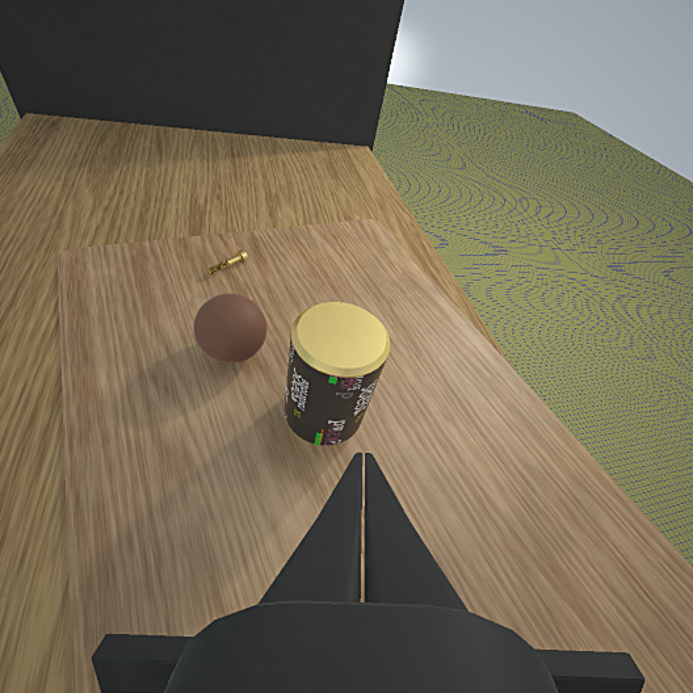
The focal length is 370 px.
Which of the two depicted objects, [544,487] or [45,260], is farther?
[45,260]

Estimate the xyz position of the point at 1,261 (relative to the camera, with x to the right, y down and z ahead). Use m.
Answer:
(-0.376, -0.093, 0.412)

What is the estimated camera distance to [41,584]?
23.9cm

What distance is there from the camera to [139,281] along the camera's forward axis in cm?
42.3

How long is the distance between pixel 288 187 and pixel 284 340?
0.358 metres

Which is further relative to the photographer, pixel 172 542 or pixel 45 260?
pixel 45 260

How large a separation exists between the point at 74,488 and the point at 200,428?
0.303 ft

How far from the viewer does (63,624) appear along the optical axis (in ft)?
0.749

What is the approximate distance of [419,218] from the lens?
2.164 metres

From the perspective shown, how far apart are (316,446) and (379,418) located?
6.9 cm

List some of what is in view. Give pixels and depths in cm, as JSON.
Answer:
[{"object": "can", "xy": [332, 370], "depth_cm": 24.9}, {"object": "ball", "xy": [230, 328], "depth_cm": 32.4}, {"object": "bolt", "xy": [229, 261], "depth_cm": 45.7}]

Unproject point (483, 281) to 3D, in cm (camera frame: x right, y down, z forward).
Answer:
(69.5, -32.6, 184.4)

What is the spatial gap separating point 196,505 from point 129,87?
2.409 feet

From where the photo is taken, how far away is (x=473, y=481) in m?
0.331

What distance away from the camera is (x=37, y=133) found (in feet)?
1.996

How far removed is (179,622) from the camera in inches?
9.25

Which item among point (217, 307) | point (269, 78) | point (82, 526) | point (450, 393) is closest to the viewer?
point (82, 526)

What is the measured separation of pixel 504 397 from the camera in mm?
403
